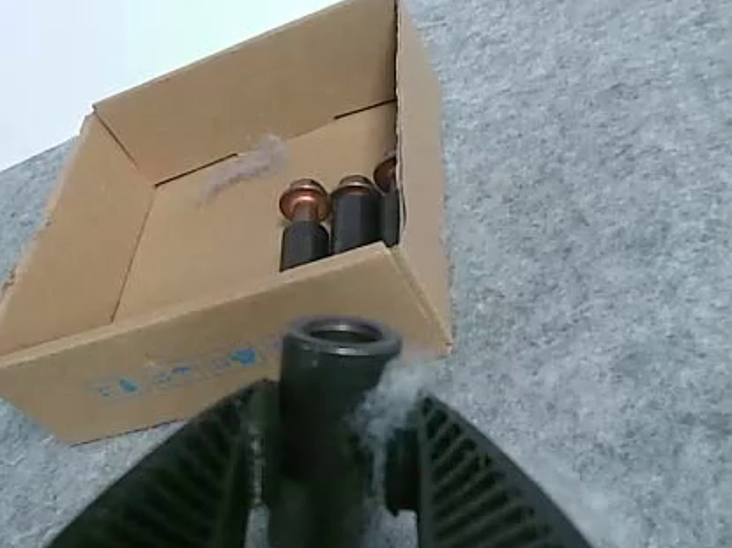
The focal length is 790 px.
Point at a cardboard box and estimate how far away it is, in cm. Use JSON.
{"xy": [135, 359], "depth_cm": 24.5}
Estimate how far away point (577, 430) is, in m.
0.204
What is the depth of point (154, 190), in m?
0.379
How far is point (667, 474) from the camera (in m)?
0.187
